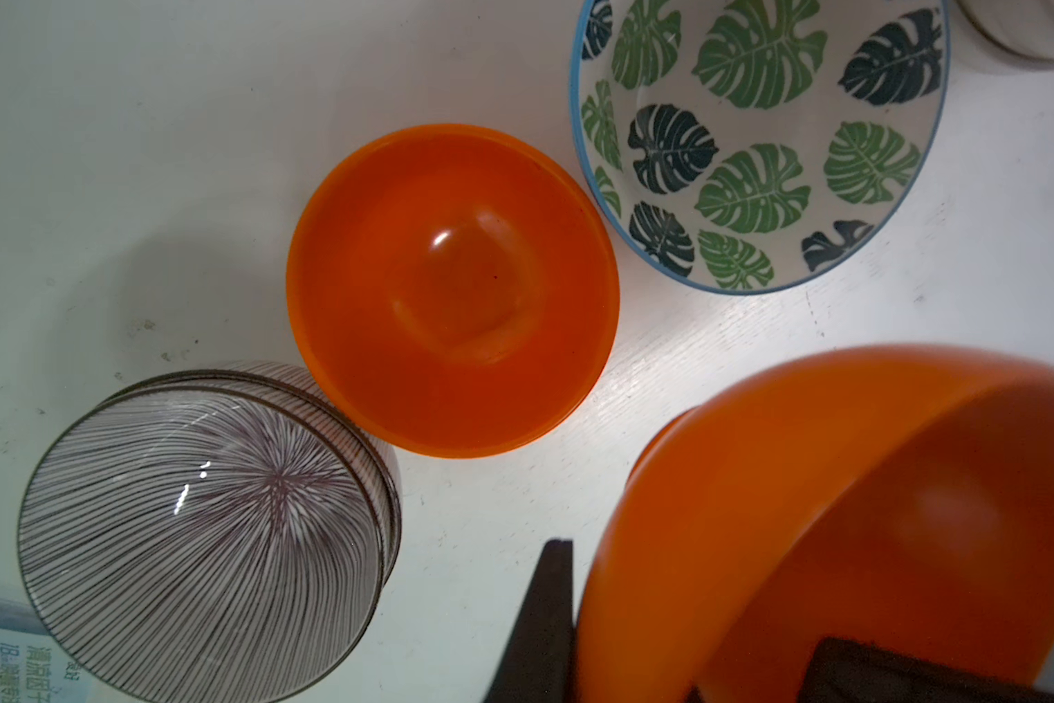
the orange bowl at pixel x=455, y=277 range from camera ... 19.2 centimeters.
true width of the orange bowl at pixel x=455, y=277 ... 10.7 centimeters.
